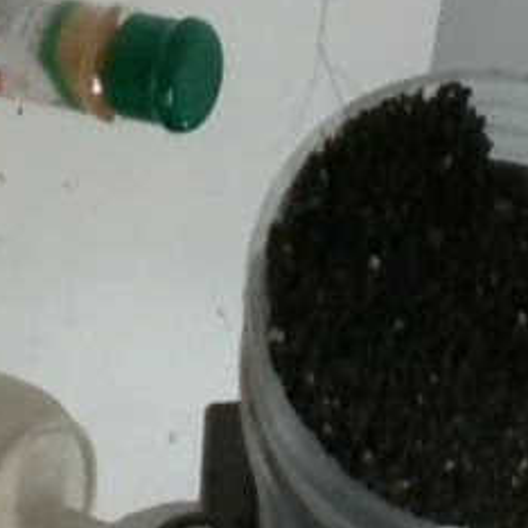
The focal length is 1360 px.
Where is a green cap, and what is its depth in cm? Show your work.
Position in the image: (163, 59)
Opposite edges: (110, 51), (220, 86)
Span in pixels = √((220 - 110)² + (86 - 51)²) = 115 px
True span ≈ 3.7 cm
Depth = focal length × true span / span in pixels = 1360 × 3.7 / 115 = 43.8 cm
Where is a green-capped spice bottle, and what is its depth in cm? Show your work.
Position in the image: (102, 59)
Opposite edges: (54, 104), (72, 1)
Span in pixels = √((72 - 54)² + (104 - 1)²) = 105 px
True span ≈ 3.2 cm
Depth = focal length × true span / span in pixels = 1360 × 3.2 / 105 = 41.4 cm
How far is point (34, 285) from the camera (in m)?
0.552
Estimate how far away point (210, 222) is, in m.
0.679
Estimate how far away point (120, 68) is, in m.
0.415
